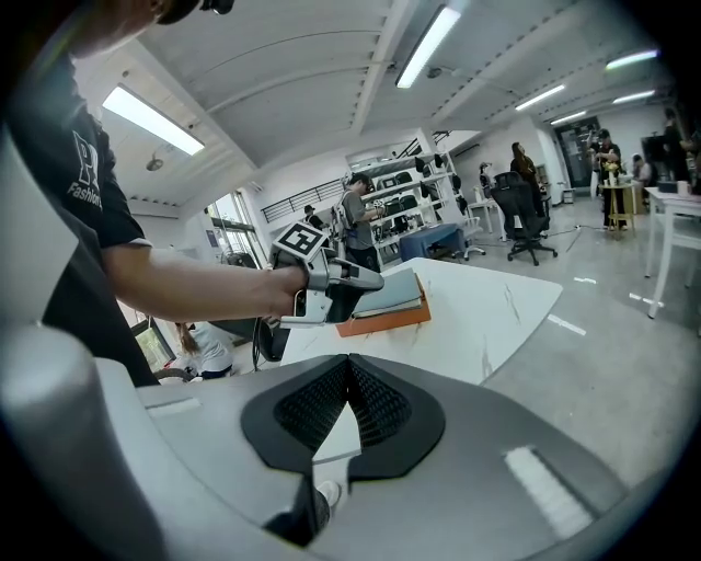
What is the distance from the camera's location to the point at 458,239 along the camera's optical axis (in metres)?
2.030

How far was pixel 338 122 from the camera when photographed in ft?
7.321

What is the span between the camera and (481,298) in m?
0.351

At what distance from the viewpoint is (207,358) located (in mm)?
1312

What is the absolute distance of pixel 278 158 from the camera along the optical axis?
239.7cm

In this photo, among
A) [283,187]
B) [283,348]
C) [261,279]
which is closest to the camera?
[261,279]

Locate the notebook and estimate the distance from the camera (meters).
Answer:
[397, 293], 0.373 meters

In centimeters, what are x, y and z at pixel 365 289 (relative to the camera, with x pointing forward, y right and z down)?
(27.8, 2.1, 2.5)

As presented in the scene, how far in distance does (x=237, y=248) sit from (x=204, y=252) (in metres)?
2.086

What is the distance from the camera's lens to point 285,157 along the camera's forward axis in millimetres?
2415

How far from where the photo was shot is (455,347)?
263 millimetres

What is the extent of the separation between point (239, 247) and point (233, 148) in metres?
4.209

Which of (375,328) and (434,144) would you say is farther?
(434,144)

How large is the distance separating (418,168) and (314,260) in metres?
2.942

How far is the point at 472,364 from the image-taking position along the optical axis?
0.215 metres

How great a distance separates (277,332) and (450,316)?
1.339 metres

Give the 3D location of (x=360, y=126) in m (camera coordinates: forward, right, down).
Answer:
(2.283, 0.140, -2.554)

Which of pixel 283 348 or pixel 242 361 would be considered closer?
pixel 283 348
